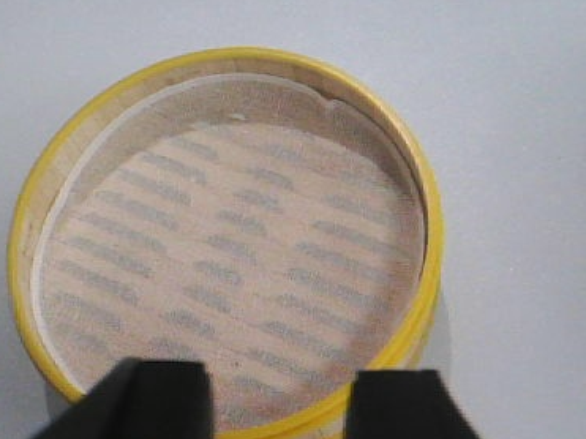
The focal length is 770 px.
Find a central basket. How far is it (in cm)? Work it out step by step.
Pixel: (231, 213)
Endpoints: (41, 157), (423, 338)
Size in pixels = sqrt((423 - 41)^2 + (338 - 157)^2) = 423 px
Real size: about 23.1 cm
Distance = focal length * real size / size in pixels = 770 * 23.1 / 423 = 42.0 cm
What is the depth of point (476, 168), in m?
0.46
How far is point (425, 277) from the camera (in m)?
0.37
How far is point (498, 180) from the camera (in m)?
0.45
